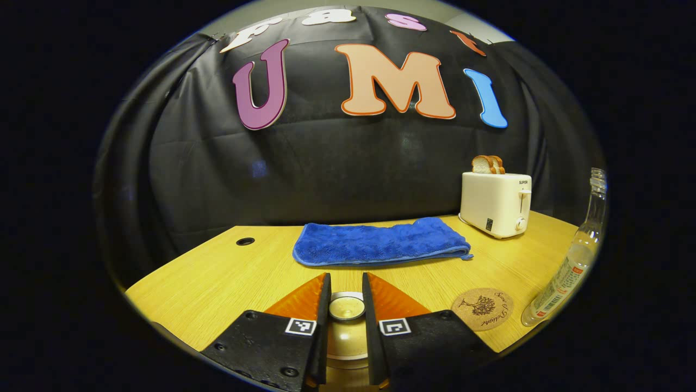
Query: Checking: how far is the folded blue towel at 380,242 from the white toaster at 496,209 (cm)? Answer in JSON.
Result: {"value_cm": 27.1}
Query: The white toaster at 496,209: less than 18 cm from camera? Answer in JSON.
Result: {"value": false}
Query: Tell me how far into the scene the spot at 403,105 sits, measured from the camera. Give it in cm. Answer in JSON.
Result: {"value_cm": 37.7}
